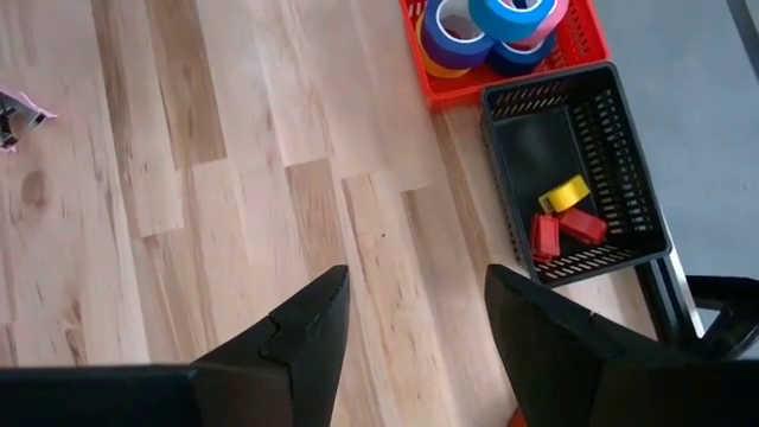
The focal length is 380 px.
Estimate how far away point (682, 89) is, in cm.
133.5
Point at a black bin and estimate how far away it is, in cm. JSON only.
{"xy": [531, 152], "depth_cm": 33.7}
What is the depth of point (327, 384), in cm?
8.1
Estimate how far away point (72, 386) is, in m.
0.034
